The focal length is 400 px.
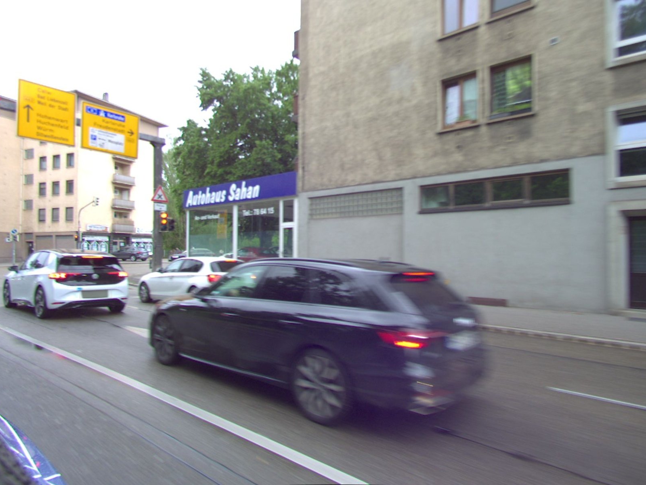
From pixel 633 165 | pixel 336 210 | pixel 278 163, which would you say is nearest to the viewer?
pixel 633 165

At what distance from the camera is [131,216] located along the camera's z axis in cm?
5053

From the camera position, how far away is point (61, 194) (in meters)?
45.2

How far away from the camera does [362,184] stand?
45.3 ft

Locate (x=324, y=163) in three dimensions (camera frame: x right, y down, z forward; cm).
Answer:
(8, -286, 1498)

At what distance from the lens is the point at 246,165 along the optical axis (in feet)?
85.7

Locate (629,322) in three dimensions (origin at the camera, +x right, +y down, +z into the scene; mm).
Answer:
(6441, 1625, 8212)

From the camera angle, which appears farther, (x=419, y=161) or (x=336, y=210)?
(x=336, y=210)

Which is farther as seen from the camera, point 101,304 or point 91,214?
point 91,214

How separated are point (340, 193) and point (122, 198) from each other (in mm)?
44445

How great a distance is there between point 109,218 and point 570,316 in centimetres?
4930

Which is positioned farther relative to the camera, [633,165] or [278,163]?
[278,163]

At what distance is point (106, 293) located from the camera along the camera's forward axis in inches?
374

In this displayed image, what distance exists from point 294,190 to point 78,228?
3789 cm

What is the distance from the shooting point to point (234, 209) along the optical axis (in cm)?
2090

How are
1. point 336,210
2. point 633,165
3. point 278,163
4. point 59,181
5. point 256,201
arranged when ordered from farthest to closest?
point 59,181, point 278,163, point 256,201, point 336,210, point 633,165

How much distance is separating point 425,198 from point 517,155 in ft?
9.90

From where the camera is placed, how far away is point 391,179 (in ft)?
42.7

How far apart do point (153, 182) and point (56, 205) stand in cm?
1138

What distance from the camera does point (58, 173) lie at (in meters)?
45.5

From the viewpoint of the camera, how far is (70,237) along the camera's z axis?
147 ft

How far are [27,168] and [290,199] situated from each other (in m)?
45.9

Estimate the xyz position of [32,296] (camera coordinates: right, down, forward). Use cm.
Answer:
(-662, 119, 949)
